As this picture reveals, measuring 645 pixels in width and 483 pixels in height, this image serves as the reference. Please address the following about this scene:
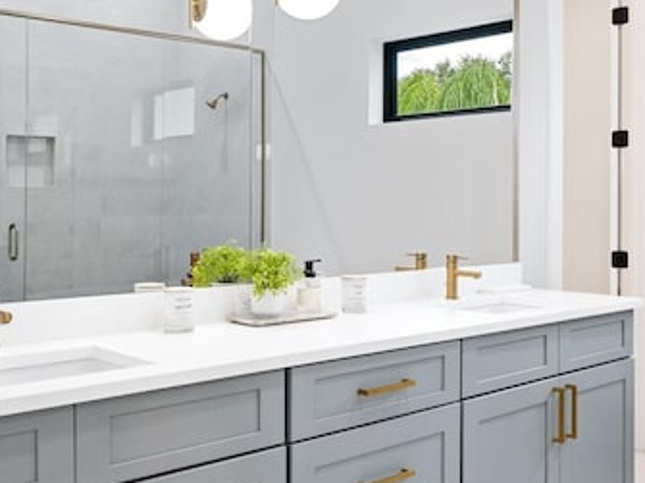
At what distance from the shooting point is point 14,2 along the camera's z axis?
2.06 meters

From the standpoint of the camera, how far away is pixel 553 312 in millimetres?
2519

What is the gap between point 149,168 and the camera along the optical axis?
2.24 m

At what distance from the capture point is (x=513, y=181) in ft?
10.3

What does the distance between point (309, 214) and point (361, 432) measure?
794mm

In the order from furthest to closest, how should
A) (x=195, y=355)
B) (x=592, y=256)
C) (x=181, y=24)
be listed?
(x=592, y=256) > (x=181, y=24) > (x=195, y=355)

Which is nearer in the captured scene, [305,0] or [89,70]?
[89,70]

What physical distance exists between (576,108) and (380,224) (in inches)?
73.3

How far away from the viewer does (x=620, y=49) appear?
12.7 ft

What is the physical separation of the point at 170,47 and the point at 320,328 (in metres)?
0.84

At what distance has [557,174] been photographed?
329 centimetres

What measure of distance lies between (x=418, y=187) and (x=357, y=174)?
0.28m

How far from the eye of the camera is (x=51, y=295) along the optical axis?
2.10m

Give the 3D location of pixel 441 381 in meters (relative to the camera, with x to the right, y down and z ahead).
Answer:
(0.30, 0.36, 2.20)

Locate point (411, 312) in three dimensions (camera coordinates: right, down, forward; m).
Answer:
(0.27, 0.21, 2.58)

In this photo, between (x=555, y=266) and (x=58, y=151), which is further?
(x=555, y=266)

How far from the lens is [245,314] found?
2379 mm

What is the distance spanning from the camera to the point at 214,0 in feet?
7.88

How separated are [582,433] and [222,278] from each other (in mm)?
1205

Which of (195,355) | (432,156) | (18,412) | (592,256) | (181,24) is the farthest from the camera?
(592,256)

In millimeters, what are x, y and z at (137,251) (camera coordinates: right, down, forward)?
(-465, 22, 2244)

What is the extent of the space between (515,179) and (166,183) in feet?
4.59
